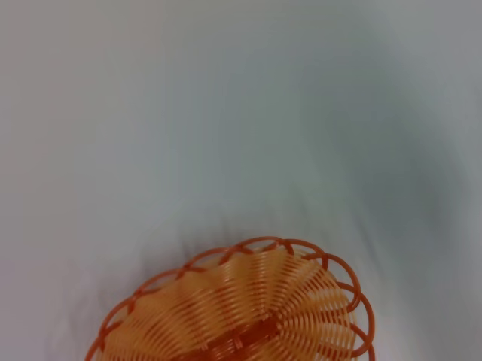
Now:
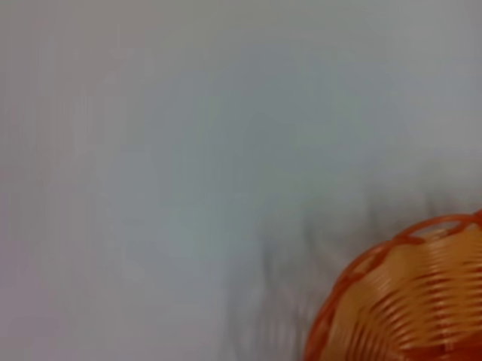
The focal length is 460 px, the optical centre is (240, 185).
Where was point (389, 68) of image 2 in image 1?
[158, 149]
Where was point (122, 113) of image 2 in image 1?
out of view
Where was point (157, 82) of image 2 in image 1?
out of view
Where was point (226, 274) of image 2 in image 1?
[64, 329]
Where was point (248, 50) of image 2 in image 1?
[47, 162]
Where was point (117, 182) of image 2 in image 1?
out of view
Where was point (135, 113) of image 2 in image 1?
out of view
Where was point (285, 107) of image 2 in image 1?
[84, 198]
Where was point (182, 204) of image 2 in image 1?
[21, 288]
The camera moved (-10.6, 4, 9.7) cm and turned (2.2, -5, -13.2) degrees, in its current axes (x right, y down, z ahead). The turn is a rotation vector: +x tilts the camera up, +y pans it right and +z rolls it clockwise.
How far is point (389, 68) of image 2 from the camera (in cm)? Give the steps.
Match in image 1: (158, 149)
Lens distortion: small
Corrected for the turn = (158, 149) rotated by (-2.2, 5, 13.2) degrees = (207, 154)
Parallax in x = 207 - 389 = -182 px
Pixels from centre = 207 - 240 = -33 px
Depth = (focal length * move right - pixels from centre * move ahead) / parallax = (460 * (-10.6) - (-33) * 9.7) / (-182) = (-4876 - (-320.1)) / (-182) = -4555.9 / (-182) = 25.0 cm
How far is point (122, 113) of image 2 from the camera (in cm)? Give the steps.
Match in image 1: out of view, so can't triangulate
Estimated depth: about 23.6 cm
